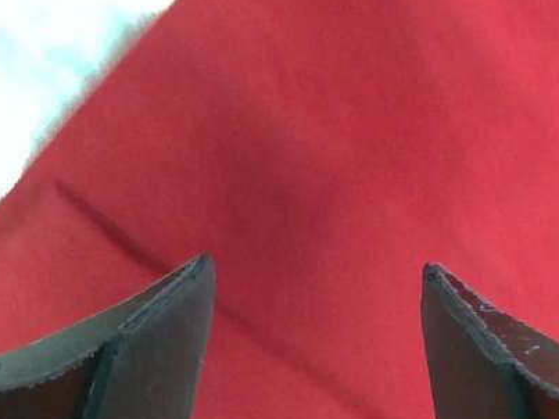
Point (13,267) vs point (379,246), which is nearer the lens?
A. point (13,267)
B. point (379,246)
A
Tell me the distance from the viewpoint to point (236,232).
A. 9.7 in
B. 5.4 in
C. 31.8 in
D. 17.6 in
A
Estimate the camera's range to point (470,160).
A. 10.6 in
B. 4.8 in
A
